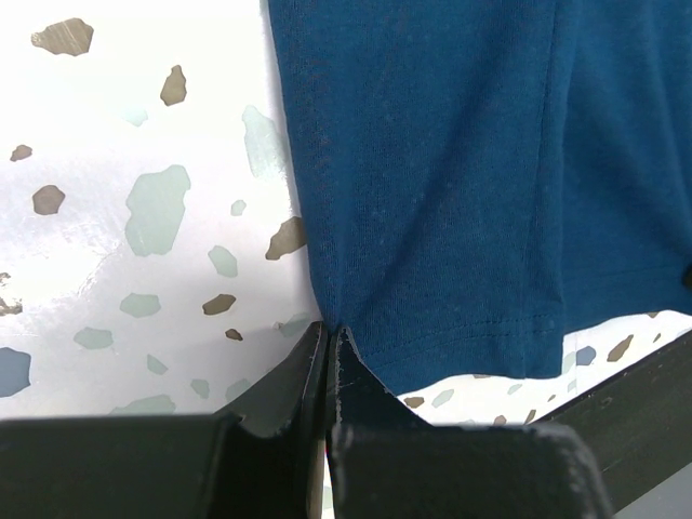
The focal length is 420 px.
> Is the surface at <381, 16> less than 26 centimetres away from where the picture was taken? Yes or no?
yes
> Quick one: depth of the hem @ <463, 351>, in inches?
6.9 inches
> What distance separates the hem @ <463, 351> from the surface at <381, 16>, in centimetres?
12.7 centimetres
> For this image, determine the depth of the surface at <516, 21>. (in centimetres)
13.6 centimetres
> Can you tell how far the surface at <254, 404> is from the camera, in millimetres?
78 millimetres
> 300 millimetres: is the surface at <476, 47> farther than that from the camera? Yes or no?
no
